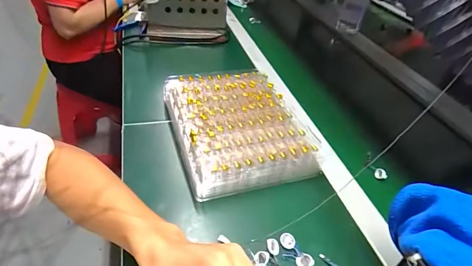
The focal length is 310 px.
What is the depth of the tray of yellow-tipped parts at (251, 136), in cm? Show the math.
Edge pixels: (183, 165), (316, 136)
Physical size ≈ 22.6 cm
Size in pixels = sqrt((316 - 183)^2 + (165 - 136)^2) = 136 px
Depth = focal length * physical size / size in pixels = 310 * 22.6 / 136 = 51.5 cm
